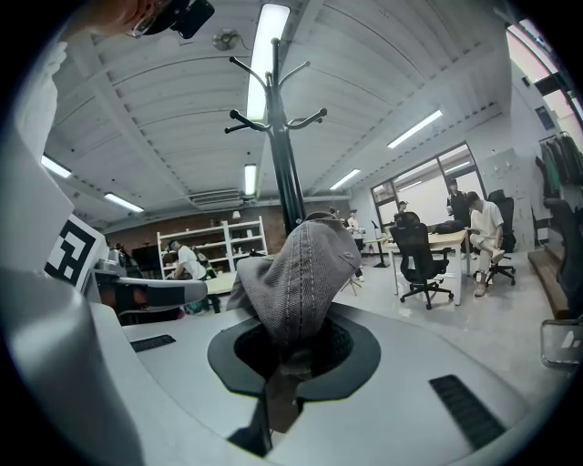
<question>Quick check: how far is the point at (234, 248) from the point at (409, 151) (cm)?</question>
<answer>approx. 554 cm</answer>
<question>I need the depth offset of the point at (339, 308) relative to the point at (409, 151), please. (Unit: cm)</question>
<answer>approx. -269 cm</answer>
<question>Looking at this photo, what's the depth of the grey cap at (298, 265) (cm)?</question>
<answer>approx. 8 cm</answer>
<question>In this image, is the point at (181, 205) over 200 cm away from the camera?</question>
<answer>yes</answer>
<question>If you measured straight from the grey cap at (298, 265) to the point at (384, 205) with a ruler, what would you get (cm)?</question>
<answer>approx. 500 cm</answer>
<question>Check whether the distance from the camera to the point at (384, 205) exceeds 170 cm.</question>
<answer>yes</answer>
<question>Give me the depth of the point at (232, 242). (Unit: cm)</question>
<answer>approx. 358 cm</answer>
